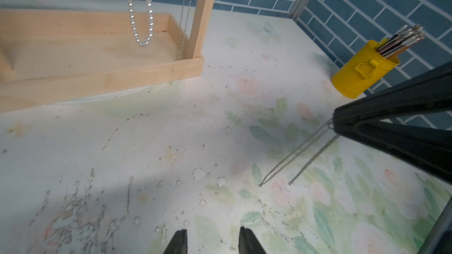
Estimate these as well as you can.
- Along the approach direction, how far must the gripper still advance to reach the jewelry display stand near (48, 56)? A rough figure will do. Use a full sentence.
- Projected onto the approach axis, the distance from the fingertips to the jewelry display stand comes to 23 centimeters.
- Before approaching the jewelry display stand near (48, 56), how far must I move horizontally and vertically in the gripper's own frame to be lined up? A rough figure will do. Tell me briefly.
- It's 26 centimeters to the left and 7 centimeters up.
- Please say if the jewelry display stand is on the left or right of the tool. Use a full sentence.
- Relative to the end effector, the jewelry display stand falls on the left.
